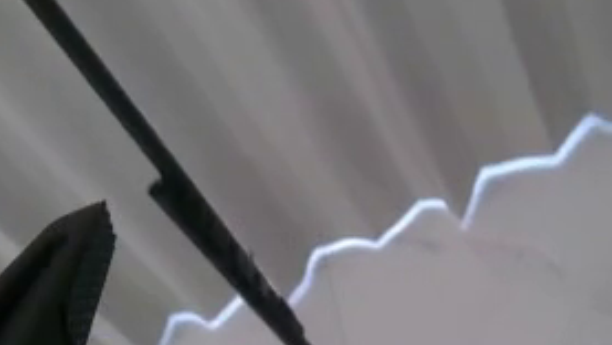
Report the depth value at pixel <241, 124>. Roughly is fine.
137cm.
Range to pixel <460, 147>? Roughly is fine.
148cm.
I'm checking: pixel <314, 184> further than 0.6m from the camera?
Yep.
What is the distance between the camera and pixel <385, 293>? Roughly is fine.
146cm.
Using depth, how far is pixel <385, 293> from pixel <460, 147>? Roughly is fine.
34cm.
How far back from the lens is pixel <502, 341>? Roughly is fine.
126cm.
